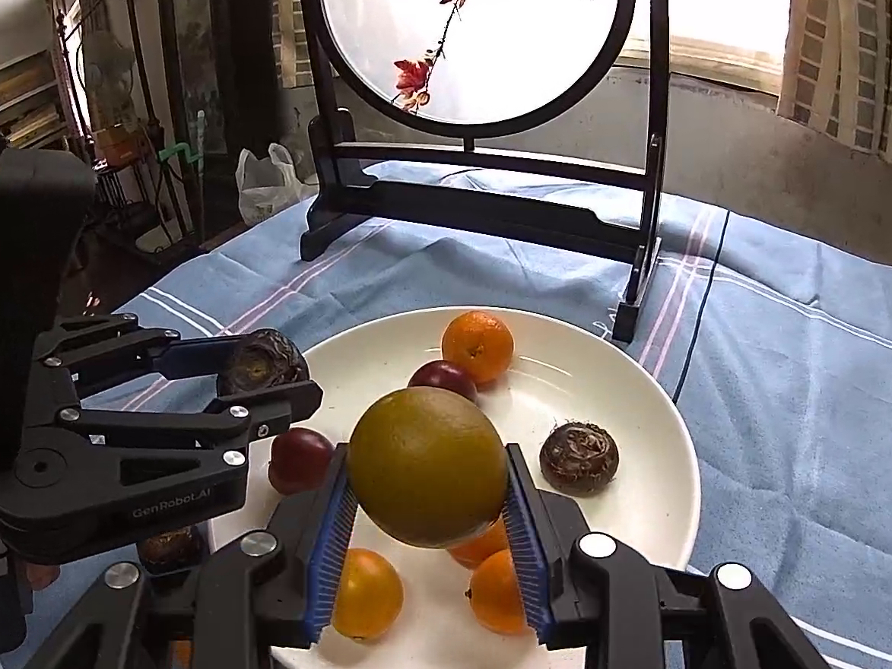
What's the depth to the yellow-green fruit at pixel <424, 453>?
The yellow-green fruit at pixel <424, 453> lies at roughly 97mm from the camera.
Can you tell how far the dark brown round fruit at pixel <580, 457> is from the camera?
The range from the camera to the dark brown round fruit at pixel <580, 457> is 224mm.
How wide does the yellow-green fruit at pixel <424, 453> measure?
To grasp the yellow-green fruit at pixel <424, 453>, the gripper must open about 36mm.
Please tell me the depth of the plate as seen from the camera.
Measured from the camera, the plate is 166mm away.
